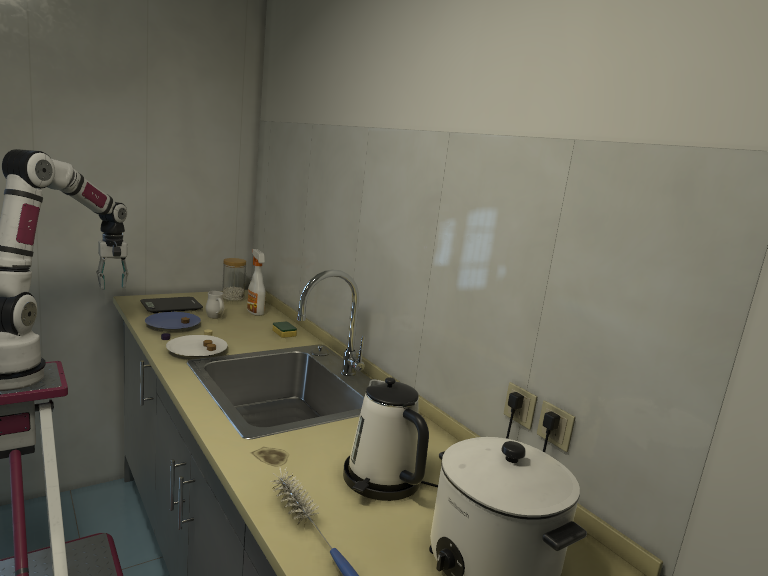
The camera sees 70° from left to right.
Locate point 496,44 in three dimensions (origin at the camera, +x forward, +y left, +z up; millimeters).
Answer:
(1318, -272, 588)

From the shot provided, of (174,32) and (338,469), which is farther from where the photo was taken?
(174,32)

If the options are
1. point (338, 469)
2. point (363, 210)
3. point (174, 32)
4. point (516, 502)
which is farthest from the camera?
point (174, 32)

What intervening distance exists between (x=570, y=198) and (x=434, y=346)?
0.591 meters

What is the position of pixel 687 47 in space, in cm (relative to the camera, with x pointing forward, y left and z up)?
(95.7, -53.2, 42.2)

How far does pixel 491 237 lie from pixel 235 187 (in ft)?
5.092

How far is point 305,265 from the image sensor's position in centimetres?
220.3

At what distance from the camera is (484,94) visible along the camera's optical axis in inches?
53.45

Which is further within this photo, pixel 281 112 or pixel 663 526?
pixel 281 112

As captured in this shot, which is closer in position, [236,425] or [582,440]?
[582,440]

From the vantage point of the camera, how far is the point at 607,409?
1116mm

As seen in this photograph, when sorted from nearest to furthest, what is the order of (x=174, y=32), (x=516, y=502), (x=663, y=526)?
(x=516, y=502), (x=663, y=526), (x=174, y=32)

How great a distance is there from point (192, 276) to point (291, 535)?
1.724m

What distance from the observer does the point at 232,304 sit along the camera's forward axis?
2.421m

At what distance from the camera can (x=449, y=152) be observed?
147.0 cm

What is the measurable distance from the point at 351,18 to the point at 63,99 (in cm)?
114.7

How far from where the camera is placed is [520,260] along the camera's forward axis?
1.286m

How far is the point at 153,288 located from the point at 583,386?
1953 millimetres

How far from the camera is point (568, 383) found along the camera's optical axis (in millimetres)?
1191

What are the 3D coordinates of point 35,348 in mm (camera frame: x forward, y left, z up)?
(1507, 962, -167)

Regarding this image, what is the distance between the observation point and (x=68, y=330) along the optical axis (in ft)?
7.527

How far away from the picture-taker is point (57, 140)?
2.096 m

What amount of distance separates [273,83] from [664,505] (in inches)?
83.78
